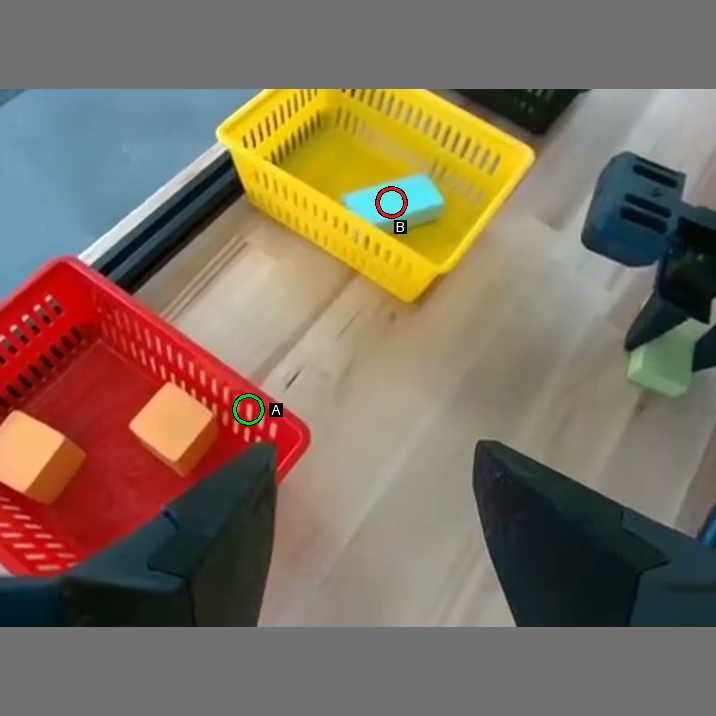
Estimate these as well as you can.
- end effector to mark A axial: 13.1 centimeters
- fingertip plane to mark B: 25.5 centimeters
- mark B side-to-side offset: 2.5 centimeters right
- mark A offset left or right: 5.0 centimeters left
